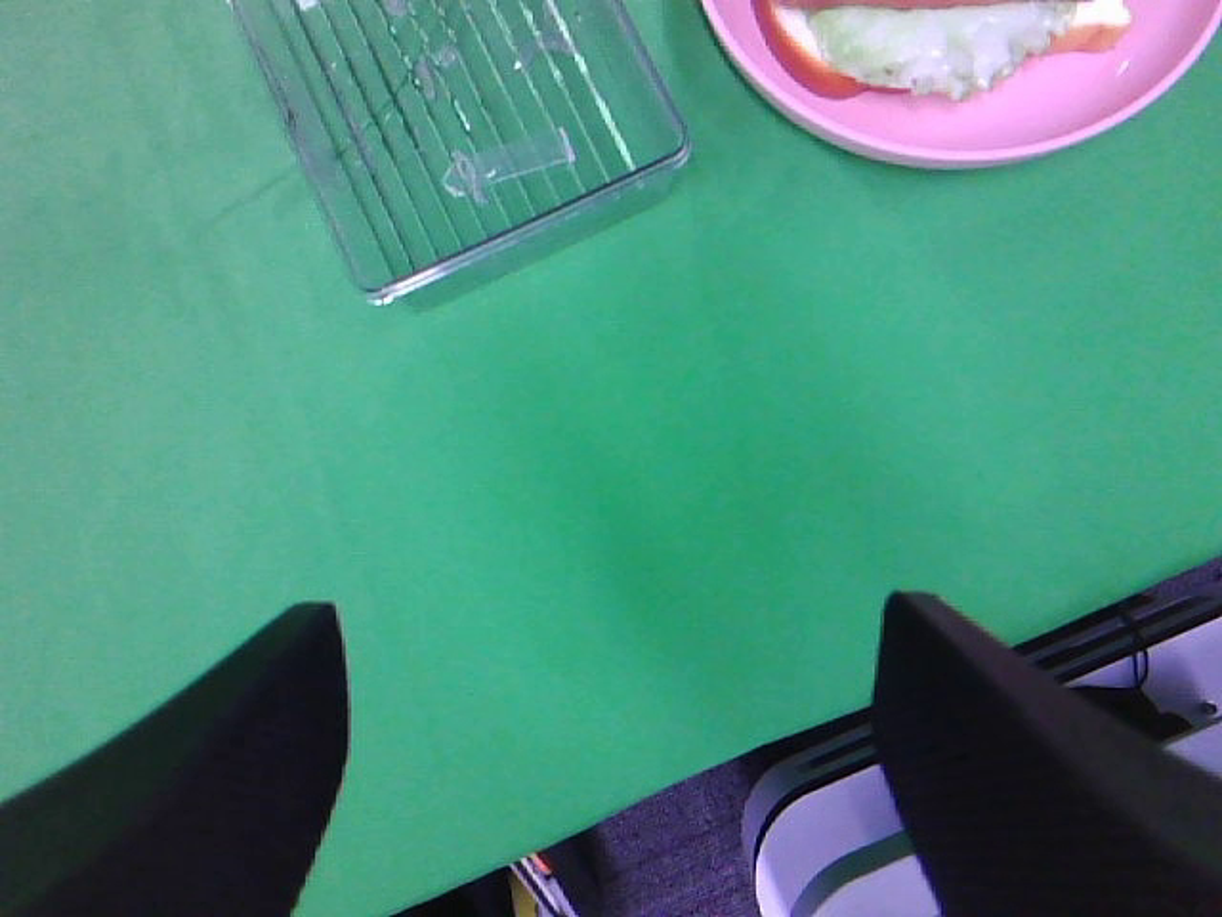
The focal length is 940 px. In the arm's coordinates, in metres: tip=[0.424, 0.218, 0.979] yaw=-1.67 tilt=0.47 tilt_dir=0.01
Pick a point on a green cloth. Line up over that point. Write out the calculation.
Green cloth: at (573, 480)
Where the gripper would land: (624, 565)
Offset right in the image ≈ -0.020 m
Offset up in the image ≈ 0.033 m
Image right, in the arm's axes = (cos(yaw), sin(yaw)) = (cos(-1.67), sin(-1.67)) = (-0.099, -0.995)
Image up, in the arm's axes = (-sin(yaw), cos(yaw)) = (0.995, -0.099)
Move = offset right · image right + offset up · image up = -0.020 · (-0.099, -0.995) + 0.033 · (0.995, -0.099) = (0.035, 0.017) m
Target = tip + move = (0.424, 0.218) + (0.035, 0.017) = (0.459, 0.235) m
Distance to move = √(0.035² + 0.017²) = 0.039 m
Lined up before the move (within 0.02 m)? 0.039 ≥ 0.02, so no
